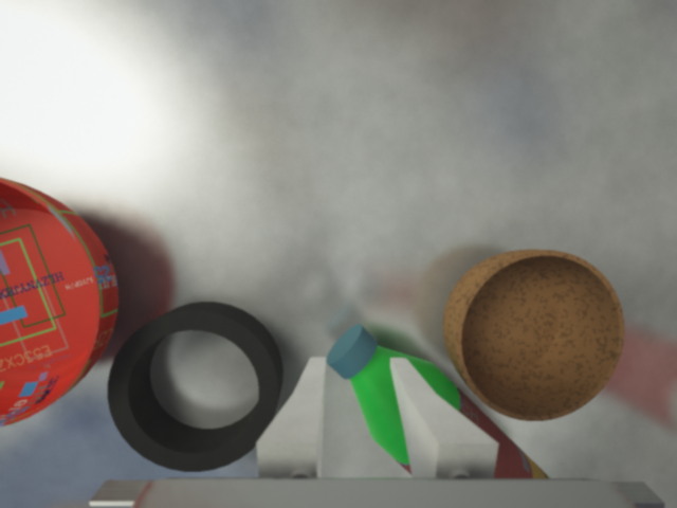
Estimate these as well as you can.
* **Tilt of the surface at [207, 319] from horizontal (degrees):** 1 deg
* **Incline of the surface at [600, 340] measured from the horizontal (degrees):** 87 deg
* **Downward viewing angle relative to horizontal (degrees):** 85 deg
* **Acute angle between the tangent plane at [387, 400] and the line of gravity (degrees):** 64 deg
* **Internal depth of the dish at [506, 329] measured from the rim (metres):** 0.036 metres
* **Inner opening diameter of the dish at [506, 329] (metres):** 0.094 metres
